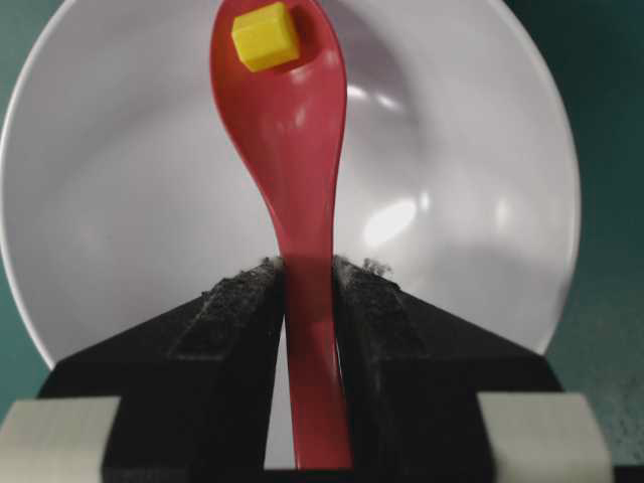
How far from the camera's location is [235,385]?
95mm

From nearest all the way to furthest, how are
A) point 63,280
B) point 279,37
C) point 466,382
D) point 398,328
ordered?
point 466,382 → point 398,328 → point 279,37 → point 63,280

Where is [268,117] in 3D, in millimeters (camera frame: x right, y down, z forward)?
(-12, -32, 158)

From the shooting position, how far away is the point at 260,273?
0.448 feet

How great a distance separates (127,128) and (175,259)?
49mm

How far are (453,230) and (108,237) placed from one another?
0.110 meters

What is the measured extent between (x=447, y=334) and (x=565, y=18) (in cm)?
15.8

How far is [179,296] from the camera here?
229mm

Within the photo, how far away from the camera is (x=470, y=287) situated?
195mm

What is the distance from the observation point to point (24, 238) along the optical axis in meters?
0.187

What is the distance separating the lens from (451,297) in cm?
20.1

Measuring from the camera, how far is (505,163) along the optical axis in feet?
0.587

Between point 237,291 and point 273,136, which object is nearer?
point 237,291

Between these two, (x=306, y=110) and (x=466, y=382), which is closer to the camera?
(x=466, y=382)

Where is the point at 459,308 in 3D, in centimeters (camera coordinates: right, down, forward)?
(4.3, 1.7, 19.8)

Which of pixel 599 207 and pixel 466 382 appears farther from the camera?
pixel 599 207

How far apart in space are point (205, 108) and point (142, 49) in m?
0.030

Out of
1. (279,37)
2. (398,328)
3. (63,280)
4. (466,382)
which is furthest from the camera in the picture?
(63,280)

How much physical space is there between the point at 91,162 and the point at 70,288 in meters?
0.039

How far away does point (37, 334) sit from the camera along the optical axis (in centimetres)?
18.9

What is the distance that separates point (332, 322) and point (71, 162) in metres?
0.102

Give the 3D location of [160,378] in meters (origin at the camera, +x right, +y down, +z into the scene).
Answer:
(-0.019, 0.016, 0.080)

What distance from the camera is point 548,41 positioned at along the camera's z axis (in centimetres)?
21.4
